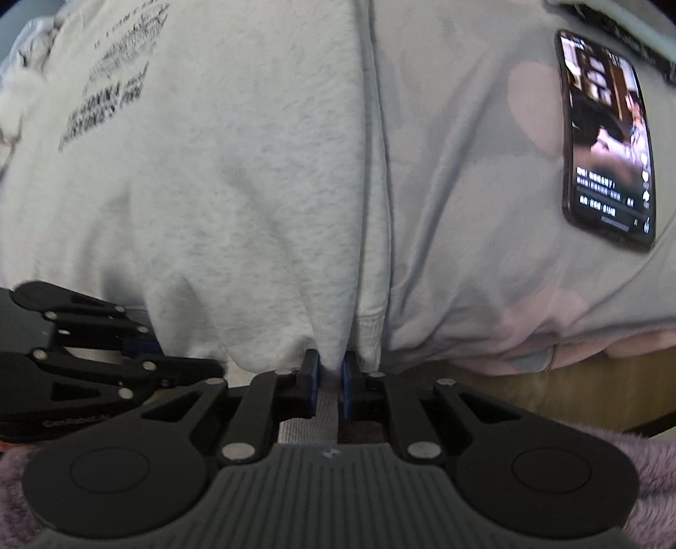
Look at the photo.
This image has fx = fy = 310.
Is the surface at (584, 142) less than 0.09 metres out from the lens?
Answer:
No
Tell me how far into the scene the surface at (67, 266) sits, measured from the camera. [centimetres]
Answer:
22.1
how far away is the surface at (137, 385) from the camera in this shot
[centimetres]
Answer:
13.8
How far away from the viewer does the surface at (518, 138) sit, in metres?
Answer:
0.151
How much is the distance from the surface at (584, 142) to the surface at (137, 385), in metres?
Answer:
0.293
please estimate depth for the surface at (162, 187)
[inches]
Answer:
7.2
